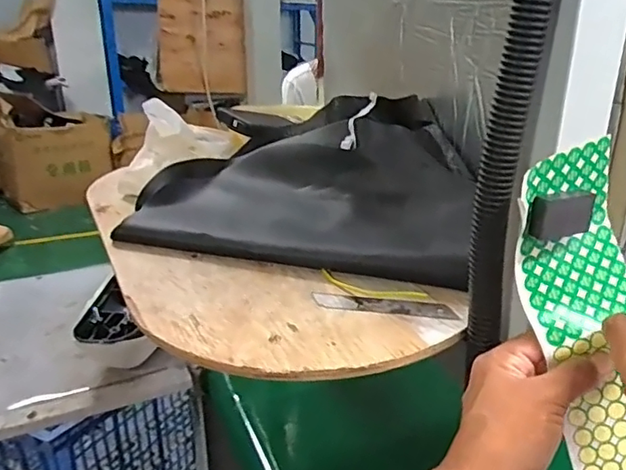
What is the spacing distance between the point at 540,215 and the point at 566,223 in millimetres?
21

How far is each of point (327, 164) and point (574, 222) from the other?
0.905 ft

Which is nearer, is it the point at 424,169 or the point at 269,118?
the point at 424,169

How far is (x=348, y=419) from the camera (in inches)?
38.09

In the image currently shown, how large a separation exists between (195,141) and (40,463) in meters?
0.984

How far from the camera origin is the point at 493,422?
278 mm

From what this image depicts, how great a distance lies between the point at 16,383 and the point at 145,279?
0.608 m

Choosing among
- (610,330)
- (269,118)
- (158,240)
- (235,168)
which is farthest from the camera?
(269,118)

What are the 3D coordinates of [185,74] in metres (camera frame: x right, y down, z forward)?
(-0.179, -0.228, 0.783)

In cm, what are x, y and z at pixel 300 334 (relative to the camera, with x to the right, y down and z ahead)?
(-0.8, 6.5, 35.7)

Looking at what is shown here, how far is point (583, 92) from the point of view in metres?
0.286

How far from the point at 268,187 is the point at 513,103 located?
0.963 ft

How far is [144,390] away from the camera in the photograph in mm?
867

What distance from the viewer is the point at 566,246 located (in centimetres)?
32.2

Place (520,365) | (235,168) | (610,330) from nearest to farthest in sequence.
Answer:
(610,330), (520,365), (235,168)

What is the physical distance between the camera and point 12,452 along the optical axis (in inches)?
52.64

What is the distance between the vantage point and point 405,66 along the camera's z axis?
23.56 inches

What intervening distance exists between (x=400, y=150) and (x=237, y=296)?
0.207 metres

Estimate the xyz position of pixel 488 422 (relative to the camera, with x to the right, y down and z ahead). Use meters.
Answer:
(0.092, 0.099, 0.279)

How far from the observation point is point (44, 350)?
35.51 inches

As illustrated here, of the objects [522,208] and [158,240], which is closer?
[522,208]

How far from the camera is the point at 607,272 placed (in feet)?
1.062

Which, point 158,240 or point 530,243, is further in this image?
point 158,240
